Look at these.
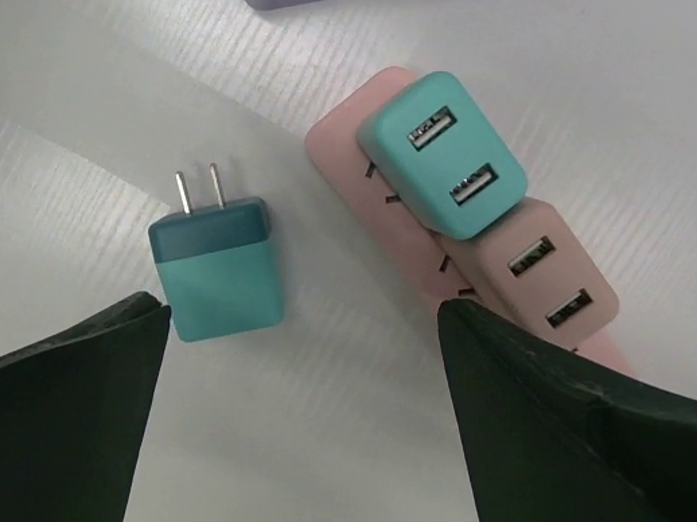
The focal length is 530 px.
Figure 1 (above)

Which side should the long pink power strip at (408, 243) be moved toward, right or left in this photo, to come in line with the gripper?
left
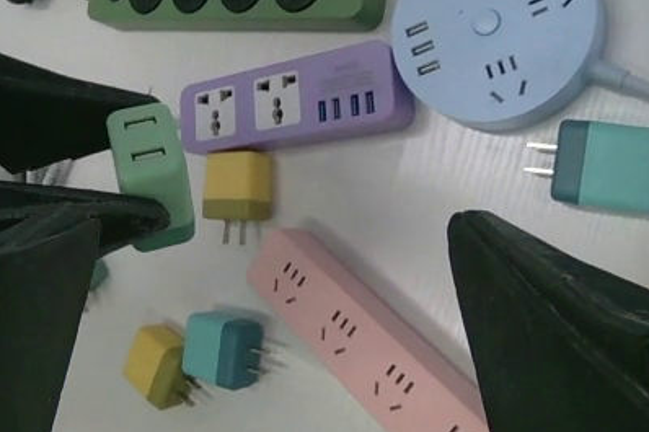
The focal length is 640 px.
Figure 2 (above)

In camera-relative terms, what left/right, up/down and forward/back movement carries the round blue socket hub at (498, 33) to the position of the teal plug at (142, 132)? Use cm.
left by 16.6 centimeters, down by 5.2 centimeters, back by 8.8 centimeters
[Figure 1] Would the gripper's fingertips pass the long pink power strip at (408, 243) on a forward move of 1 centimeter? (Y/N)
N
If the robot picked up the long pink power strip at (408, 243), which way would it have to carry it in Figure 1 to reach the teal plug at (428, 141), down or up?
up
